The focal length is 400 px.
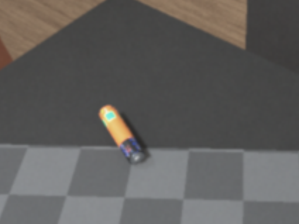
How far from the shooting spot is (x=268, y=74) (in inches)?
11.03

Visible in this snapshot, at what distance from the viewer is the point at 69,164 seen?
0.252 metres

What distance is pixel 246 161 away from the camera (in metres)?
0.232

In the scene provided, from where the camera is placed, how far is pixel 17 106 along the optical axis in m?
0.296

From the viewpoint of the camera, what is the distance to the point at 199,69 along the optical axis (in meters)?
0.294

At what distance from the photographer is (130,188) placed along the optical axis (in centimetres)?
23.3

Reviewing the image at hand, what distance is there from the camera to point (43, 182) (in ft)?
0.808
